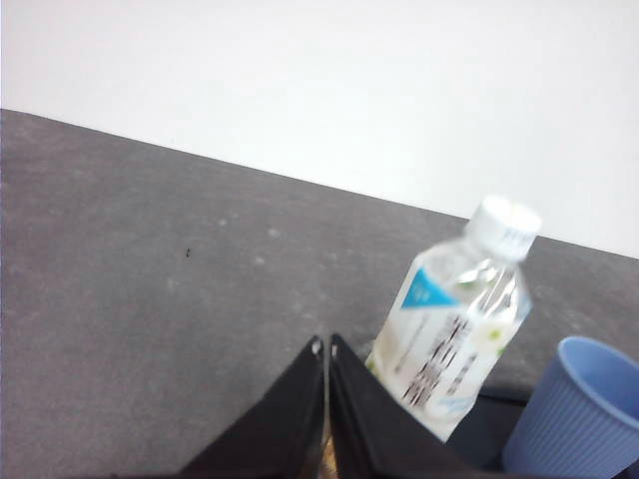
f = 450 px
Input: In gripper-forward terms, how far away is the blue cup @ <577, 426> from the tips? Answer in inches. Leave out the unit.
Output: 5.2
Input: Is the bottle @ <462, 303> left or right of the robot hand?
Output: right
Input: wrist camera: gripper needs up or down to point at the blue cup @ <577, 426>?
Output: down
